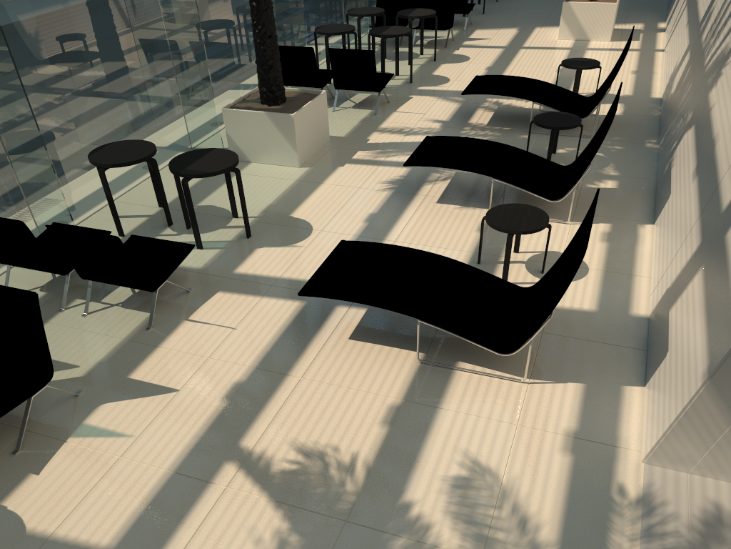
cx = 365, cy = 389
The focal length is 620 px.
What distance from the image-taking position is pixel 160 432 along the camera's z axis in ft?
14.3

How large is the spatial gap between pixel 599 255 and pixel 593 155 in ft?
3.14

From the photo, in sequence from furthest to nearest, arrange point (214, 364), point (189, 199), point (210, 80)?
point (210, 80) > point (189, 199) > point (214, 364)

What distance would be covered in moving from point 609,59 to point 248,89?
21.3 feet

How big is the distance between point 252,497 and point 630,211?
5.15m

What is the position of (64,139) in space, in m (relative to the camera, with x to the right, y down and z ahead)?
(-3.14, -2.62, 6.50)

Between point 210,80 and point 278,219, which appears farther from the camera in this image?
point 210,80

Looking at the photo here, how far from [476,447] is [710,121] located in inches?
160

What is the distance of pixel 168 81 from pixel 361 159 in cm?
259

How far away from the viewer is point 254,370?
4.84 m

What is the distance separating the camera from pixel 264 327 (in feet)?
17.3

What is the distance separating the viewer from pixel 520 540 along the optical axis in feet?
11.7

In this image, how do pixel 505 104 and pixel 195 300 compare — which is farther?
pixel 505 104

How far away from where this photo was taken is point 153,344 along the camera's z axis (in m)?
5.14

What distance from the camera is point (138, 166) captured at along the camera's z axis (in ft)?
25.0

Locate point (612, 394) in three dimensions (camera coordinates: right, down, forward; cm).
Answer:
(178, 3, 448)

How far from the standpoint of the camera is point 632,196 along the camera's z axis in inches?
272

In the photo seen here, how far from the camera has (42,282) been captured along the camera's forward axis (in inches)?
236

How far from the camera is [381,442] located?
421cm

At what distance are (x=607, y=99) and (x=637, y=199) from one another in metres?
3.54

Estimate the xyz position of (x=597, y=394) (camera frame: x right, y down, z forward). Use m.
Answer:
(1.67, 0.03, 4.49)

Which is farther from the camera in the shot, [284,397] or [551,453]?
[284,397]

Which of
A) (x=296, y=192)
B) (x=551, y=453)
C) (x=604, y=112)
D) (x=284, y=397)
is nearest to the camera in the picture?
(x=551, y=453)
